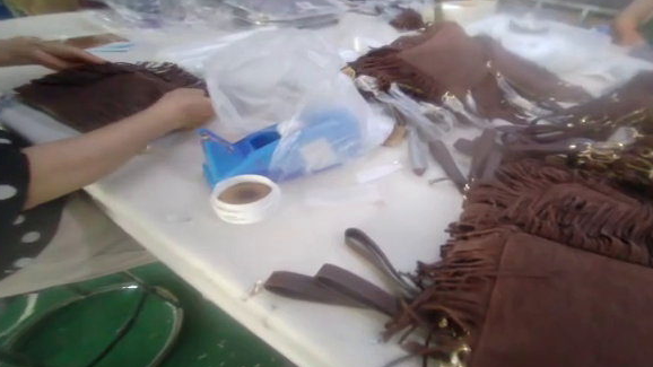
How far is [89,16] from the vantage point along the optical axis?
3.452 ft

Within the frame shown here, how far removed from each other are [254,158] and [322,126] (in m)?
0.109

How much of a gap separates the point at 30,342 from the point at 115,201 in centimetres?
92.3

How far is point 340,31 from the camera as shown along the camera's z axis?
1.151 meters

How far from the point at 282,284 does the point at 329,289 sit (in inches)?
1.85

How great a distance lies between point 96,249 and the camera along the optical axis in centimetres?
66.6

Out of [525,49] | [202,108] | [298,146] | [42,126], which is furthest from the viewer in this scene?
[525,49]

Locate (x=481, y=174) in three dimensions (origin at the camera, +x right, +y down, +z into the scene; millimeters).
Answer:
(226, -16, 485)

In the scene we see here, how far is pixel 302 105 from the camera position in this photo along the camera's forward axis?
454mm

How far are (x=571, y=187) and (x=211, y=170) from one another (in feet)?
1.507

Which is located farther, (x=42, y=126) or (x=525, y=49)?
(x=525, y=49)

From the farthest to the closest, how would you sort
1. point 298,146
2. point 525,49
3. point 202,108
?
1. point 525,49
2. point 202,108
3. point 298,146

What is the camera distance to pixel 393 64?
0.636 meters

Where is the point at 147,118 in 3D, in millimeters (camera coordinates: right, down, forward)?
(-227, -116, 533)

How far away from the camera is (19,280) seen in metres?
0.613

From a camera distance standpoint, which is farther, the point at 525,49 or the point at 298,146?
the point at 525,49

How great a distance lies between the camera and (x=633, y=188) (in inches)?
14.85

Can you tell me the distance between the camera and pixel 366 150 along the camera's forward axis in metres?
0.559

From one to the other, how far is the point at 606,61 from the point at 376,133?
99.8cm

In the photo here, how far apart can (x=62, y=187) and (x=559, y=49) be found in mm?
1112

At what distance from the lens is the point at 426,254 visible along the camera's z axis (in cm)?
41.7

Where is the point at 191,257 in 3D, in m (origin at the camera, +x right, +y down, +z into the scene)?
(-0.143, 0.108, 0.461)
